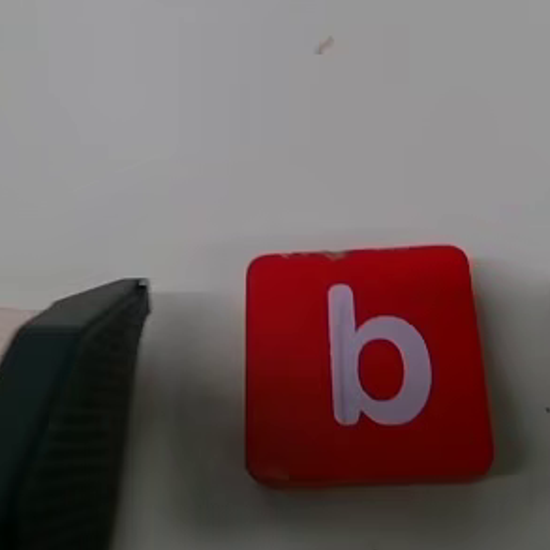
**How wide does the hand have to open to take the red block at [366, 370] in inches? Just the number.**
1.3

